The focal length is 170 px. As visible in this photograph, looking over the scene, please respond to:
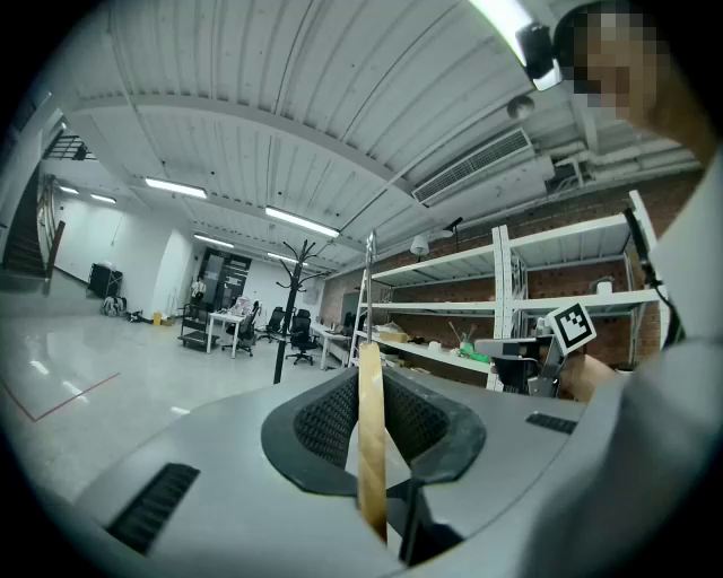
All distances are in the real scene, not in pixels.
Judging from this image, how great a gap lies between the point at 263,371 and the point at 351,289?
2822 millimetres

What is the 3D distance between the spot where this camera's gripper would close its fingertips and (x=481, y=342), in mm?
256

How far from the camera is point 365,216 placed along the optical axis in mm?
2760

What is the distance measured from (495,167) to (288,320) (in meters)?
2.193

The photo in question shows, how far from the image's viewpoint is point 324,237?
3.365 metres

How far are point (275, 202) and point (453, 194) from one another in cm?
277.8

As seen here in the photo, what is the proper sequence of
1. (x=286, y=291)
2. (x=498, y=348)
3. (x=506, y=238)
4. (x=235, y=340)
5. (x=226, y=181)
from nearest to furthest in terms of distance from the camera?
(x=498, y=348) → (x=506, y=238) → (x=226, y=181) → (x=235, y=340) → (x=286, y=291)

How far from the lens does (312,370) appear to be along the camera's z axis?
3.173 m

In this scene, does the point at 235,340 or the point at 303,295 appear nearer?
the point at 235,340

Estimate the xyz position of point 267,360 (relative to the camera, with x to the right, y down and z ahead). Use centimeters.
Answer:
(-200.0, 151.7, 313.4)

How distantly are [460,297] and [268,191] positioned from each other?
3183 millimetres

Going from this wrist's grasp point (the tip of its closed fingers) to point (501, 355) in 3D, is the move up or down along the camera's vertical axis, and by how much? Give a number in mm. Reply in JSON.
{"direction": "down", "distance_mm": 59}

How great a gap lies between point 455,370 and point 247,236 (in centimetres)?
568.8

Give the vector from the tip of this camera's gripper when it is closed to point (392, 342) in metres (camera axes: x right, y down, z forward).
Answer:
(0.306, 0.531, 1.654)

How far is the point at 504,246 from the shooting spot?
3.175 feet

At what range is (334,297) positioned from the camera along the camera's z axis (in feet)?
17.816

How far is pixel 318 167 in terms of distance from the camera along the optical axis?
5.965 ft

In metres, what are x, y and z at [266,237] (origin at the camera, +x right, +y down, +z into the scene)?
(-2.704, -1.411, 4.286)

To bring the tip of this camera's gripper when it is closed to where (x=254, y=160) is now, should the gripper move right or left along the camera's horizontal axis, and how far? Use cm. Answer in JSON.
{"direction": "left", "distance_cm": 141.4}

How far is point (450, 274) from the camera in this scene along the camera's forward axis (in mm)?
1864

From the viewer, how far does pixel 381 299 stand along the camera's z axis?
10.174 feet

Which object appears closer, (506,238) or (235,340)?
(506,238)

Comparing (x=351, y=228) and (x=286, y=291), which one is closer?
(x=351, y=228)

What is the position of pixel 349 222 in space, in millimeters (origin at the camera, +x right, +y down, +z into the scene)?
(-250, -1207, 3031)

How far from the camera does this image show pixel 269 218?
2883mm

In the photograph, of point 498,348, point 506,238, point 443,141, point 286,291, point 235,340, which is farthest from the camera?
point 286,291

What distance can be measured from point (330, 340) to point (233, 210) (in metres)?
3.810
